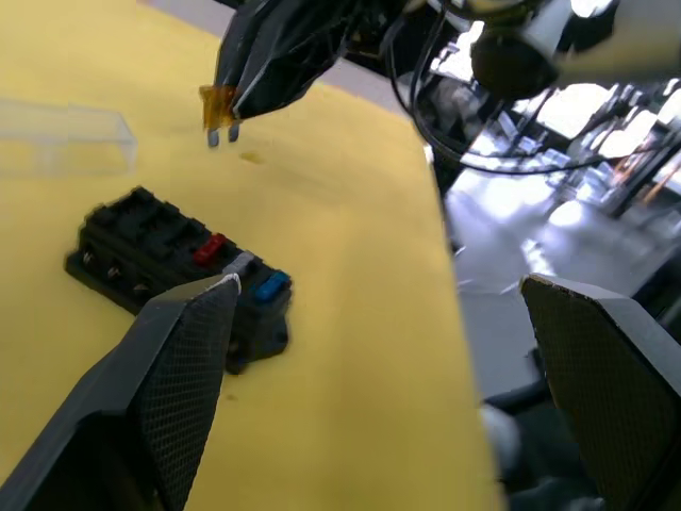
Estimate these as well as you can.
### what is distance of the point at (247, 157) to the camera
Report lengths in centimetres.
32.7 cm

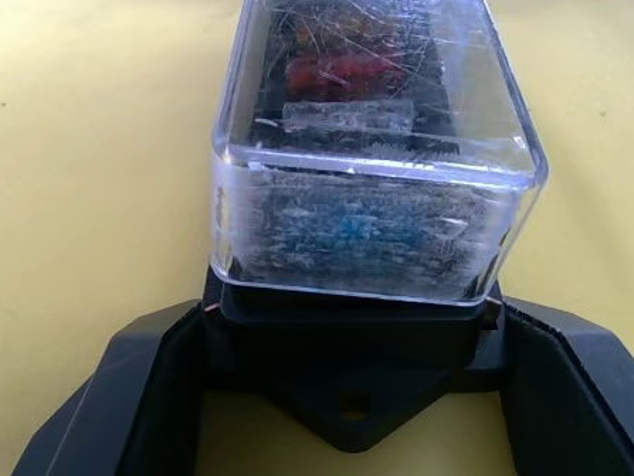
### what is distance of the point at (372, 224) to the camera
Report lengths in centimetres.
7.2 cm

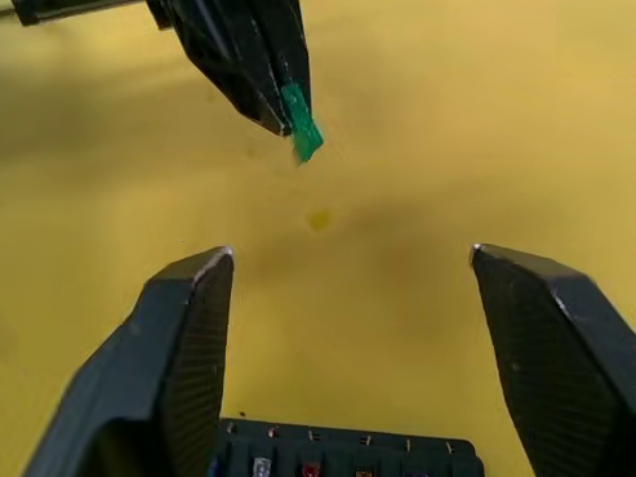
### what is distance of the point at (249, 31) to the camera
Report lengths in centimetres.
12.7 cm

